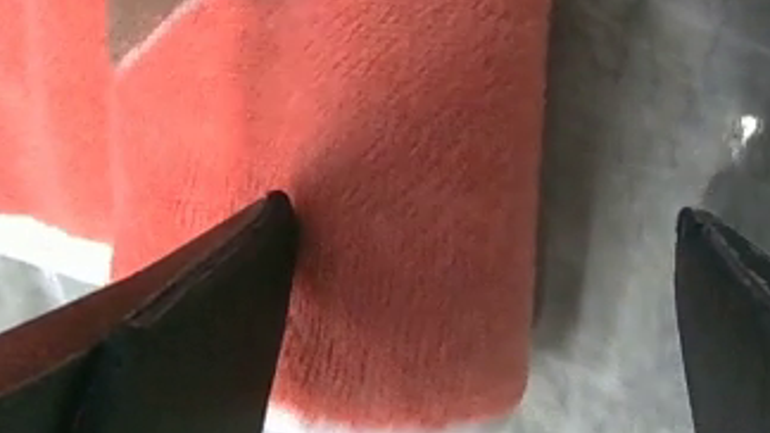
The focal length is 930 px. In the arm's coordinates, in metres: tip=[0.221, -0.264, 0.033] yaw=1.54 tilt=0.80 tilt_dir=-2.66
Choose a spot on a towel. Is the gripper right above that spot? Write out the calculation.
Towel: at (43, 79)
Spot straight below the gripper: (482, 226)
Offset right in the image ≈ -0.118 m
Offset up in the image ≈ 0.013 m
Image right, in the arm's axes = (cos(yaw), sin(yaw)) = (cos(1.54), sin(1.54)) = (0.031, 1.000)
Image up, in the arm's axes = (-sin(yaw), cos(yaw)) = (-1.000, 0.031)
Move = offset right * image right + offset up * image up = -0.118 * (0.031, 1.000) + 0.013 * (-1.000, 0.031) = (-0.017, -0.118) m
New position = tip + move = (0.221, -0.264) + (-0.017, -0.118) = (0.204, -0.382) m
Distance to move = sqrt((-0.017)^2 + (-0.118)^2) = 0.119 m
Lined up (within 0.02 m)? 0.119 >= 0.02, so no
